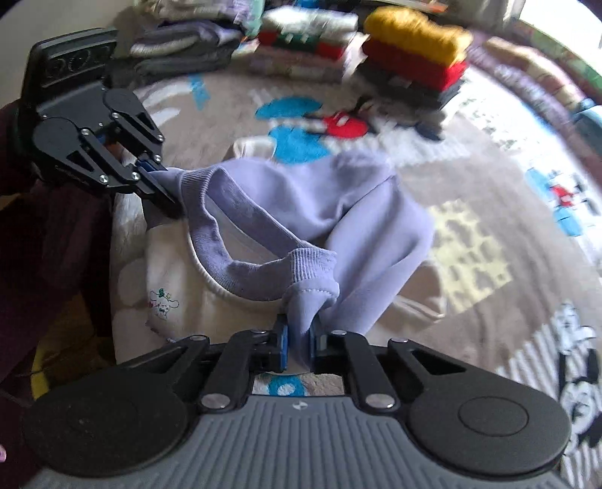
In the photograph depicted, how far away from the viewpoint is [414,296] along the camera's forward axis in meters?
0.239

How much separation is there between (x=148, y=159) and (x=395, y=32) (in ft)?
1.528

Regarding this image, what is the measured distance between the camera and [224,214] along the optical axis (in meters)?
0.188

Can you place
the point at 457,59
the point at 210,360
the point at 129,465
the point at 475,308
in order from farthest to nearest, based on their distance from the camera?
1. the point at 457,59
2. the point at 475,308
3. the point at 210,360
4. the point at 129,465

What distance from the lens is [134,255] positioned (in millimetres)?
292

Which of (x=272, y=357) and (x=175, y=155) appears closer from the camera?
(x=272, y=357)

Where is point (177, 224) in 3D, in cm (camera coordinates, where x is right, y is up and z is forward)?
(-8.8, 2.1, 19.1)

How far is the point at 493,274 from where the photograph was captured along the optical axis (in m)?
0.294

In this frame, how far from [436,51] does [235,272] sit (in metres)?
0.495

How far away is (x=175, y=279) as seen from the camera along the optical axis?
0.174m

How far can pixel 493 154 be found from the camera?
0.435 meters

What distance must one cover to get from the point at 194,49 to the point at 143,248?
0.515 meters

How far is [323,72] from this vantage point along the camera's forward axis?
0.516 m

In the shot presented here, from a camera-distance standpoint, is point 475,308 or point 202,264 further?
point 475,308

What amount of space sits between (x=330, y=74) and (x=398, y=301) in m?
0.516

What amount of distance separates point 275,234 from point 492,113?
76.5 centimetres

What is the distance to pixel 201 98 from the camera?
46.8 centimetres

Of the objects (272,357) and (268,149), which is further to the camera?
(268,149)

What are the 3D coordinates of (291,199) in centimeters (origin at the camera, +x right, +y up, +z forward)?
(-0.7, 5.4, 27.6)

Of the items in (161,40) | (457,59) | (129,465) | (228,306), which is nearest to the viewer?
(129,465)

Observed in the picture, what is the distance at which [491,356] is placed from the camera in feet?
0.780

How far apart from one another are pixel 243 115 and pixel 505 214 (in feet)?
1.507

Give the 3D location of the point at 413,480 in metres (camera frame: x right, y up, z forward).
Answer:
(0.019, -0.037, 0.032)
